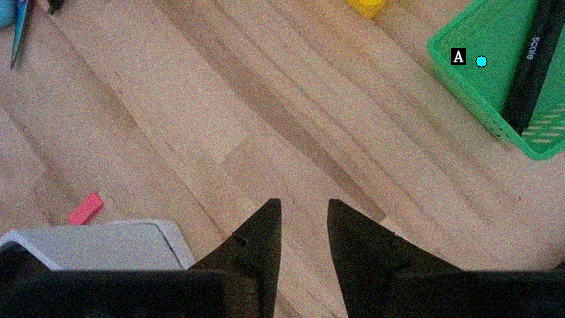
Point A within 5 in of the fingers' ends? no
